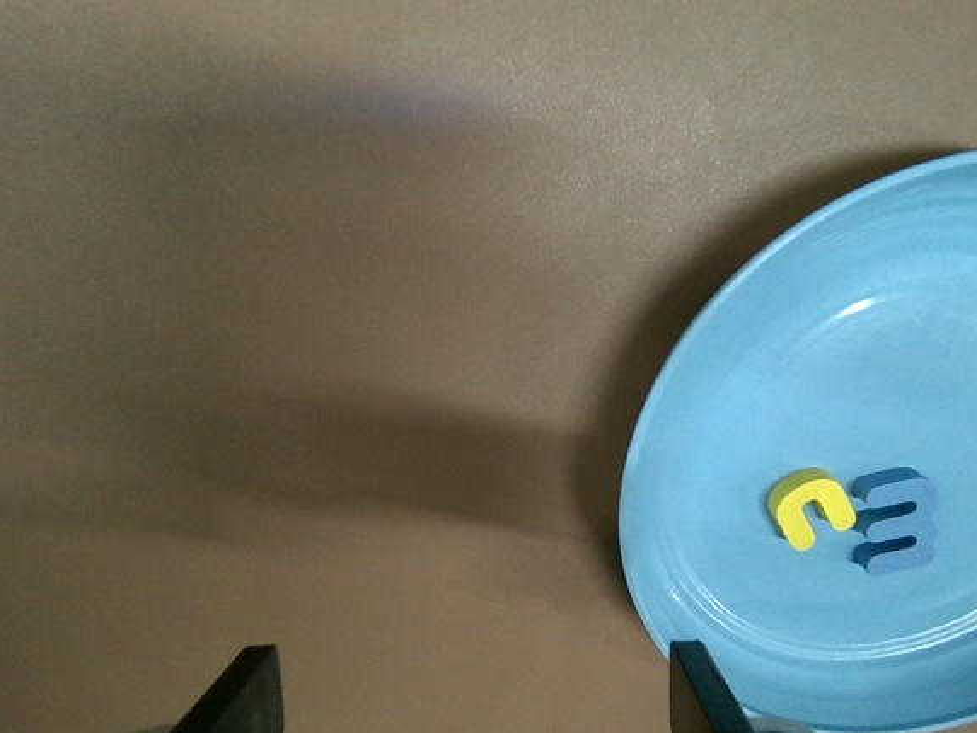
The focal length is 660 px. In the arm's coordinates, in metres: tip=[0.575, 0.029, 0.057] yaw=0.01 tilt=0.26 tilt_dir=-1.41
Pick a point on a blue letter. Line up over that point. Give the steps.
Blue letter: pixel (892, 522)
Where the gripper would land: (478, 526)
Gap right in the image ≈ 0.137 m
Gap up in the image ≈ 0.002 m
Image right, in the arm's axes = (cos(yaw), sin(yaw)) = (cos(0.01), sin(0.01)) = (1.000, 0.010)
Image up, in the arm's axes = (-sin(yaw), cos(yaw)) = (-0.010, 1.000)
Move = gap right × image right + gap up × image up = 0.137 × (1.000, 0.010) + 0.002 × (-0.010, 1.000) = (0.137, 0.003) m
New position = tip + move = (0.575, 0.029) + (0.137, 0.003) = (0.712, 0.032) m
Distance to move = √(0.137² + 0.003²) = 0.137 m
Lined up already (within 0.02 m)? 0.137 ≥ 0.02, so no
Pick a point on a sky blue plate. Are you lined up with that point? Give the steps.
Sky blue plate: pixel (687, 478)
Where the gripper would land: (478, 526)
Gap right in the image ≈ 0.066 m
Gap up in the image ≈ 0.019 m
Image right, in the arm's axes = (cos(yaw), sin(yaw)) = (cos(0.01), sin(0.01)) = (1.000, 0.010)
Image up, in the arm's axes = (-sin(yaw), cos(yaw)) = (-0.010, 1.000)
Move = gap right × image right + gap up × image up = 0.066 × (1.000, 0.010) + 0.019 × (-0.010, 1.000) = (0.066, 0.020) m
New position = tip + move = (0.575, 0.029) + (0.066, 0.020) = (0.641, 0.049) m
Distance to move = √(0.066² + 0.020²) = 0.069 m
Lined up (within 0.02 m)? 0.069 ≥ 0.02, so no
